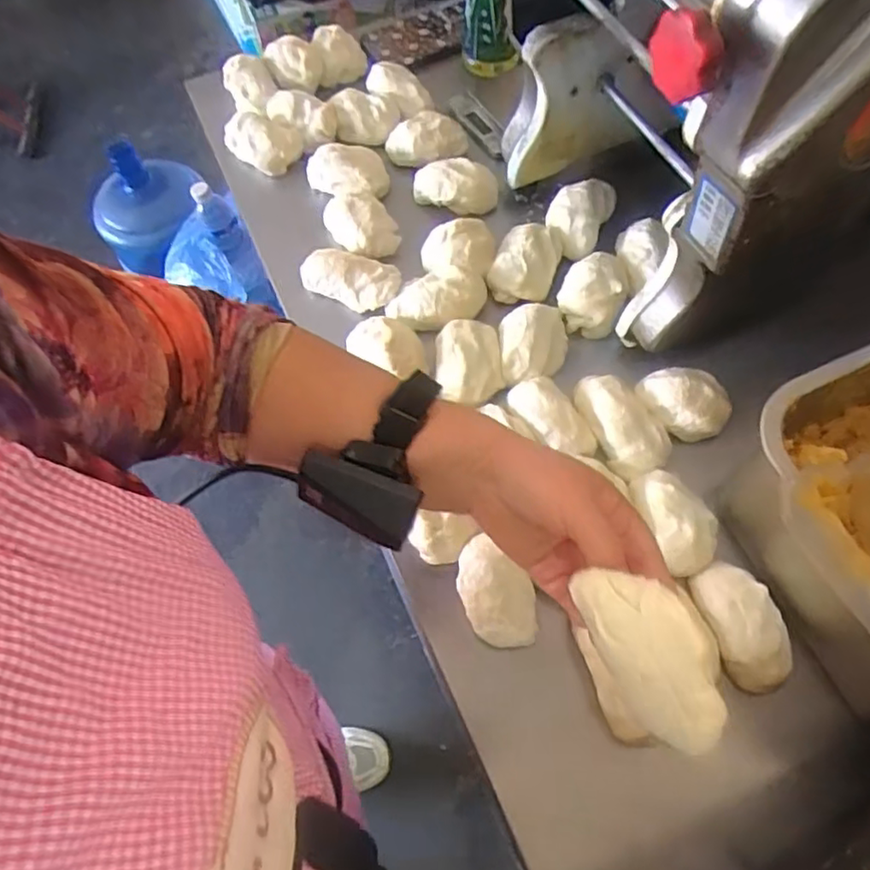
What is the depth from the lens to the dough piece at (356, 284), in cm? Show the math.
Opposite edges: (300, 266), (396, 294)
Physical size parallel to the image plane ≈ 10.1 cm
Size in pixels = √((396 − 300)² + (294 − 266)²) = 100 px
Focal length ≈ 650 px
Distance = focal length × physical size ÷ size in pixels = 650 × 10.1 ÷ 100 = 65.7 cm
